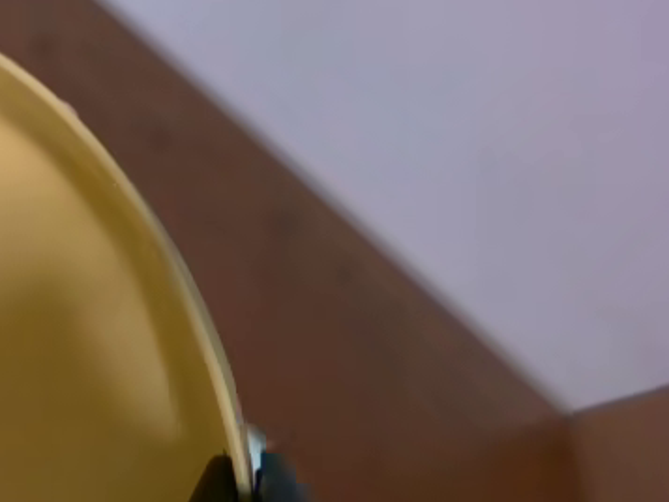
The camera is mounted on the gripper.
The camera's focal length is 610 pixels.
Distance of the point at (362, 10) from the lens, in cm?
roughly 49.2 centimeters
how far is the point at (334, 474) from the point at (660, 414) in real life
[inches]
roughly 19.7 inches
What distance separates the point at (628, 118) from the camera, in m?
roughly 0.564 meters
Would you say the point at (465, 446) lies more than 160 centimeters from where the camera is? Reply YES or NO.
NO
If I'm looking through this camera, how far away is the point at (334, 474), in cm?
roughly 46.2 centimeters
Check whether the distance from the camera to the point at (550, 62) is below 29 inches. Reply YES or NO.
YES
